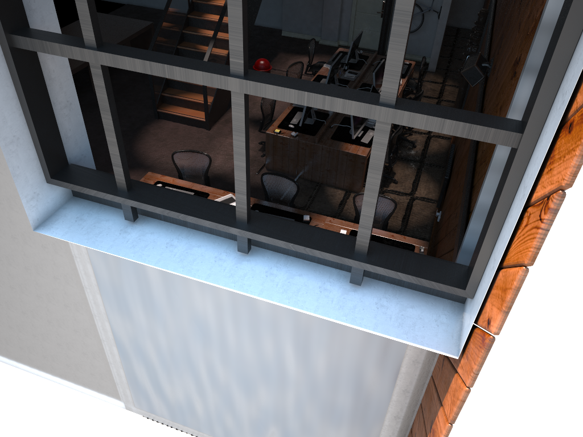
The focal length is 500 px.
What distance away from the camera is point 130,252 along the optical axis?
8.94 feet

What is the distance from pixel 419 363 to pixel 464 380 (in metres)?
1.29

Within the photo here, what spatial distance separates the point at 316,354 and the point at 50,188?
6.79 feet

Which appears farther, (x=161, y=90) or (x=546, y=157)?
(x=161, y=90)

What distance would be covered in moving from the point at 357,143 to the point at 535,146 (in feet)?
21.5

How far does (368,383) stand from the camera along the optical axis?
3629mm

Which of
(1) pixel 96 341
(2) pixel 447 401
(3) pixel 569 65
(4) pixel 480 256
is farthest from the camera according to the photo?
(1) pixel 96 341

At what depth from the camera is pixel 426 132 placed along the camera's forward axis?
10.1 meters

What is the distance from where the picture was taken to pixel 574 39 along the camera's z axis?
1533 millimetres

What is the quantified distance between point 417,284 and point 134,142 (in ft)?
26.4

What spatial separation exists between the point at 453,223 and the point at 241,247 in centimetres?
274

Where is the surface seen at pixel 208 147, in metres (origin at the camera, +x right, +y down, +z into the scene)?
(-1.54, -1.33, 9.37)

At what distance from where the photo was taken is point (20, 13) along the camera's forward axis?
7.66 feet

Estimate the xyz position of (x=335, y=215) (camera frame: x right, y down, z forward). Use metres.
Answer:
(0.69, -0.05, 8.01)

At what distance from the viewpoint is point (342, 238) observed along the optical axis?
8.24 feet

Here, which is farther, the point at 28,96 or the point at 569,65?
the point at 28,96

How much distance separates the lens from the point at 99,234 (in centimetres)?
282

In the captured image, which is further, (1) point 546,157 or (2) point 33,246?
(2) point 33,246

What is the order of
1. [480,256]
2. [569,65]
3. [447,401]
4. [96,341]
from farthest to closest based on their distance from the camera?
[96,341] → [447,401] → [480,256] → [569,65]

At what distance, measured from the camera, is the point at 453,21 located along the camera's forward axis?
14884mm

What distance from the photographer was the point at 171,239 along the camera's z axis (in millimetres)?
2814

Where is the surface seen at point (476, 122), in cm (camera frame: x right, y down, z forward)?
(67, -35, 184)

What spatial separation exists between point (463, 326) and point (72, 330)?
3.72 meters
